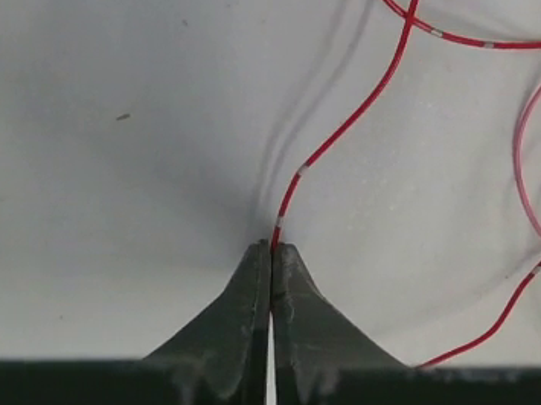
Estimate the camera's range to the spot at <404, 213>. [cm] About 15.6 centimetres
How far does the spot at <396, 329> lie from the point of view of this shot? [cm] About 17.1 centimetres
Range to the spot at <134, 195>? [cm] About 14.5 centimetres
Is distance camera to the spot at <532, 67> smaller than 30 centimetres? Yep
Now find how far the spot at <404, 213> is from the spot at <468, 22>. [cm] About 5.0 centimetres
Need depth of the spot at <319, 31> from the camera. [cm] About 13.5 centimetres
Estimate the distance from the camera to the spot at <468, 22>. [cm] About 13.8 centimetres
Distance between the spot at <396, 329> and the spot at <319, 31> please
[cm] About 8.7 centimetres
